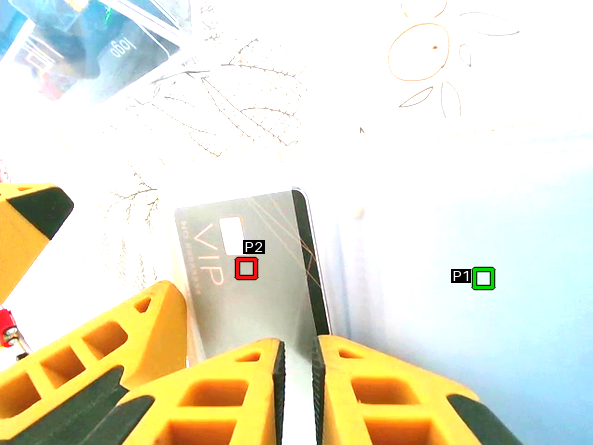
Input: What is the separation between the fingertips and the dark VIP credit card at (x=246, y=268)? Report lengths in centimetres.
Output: 2.9 centimeters.
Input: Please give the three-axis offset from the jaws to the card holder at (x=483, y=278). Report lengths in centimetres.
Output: Right: 3.4 centimeters, then up: 3.2 centimeters, then back: 1.2 centimeters.
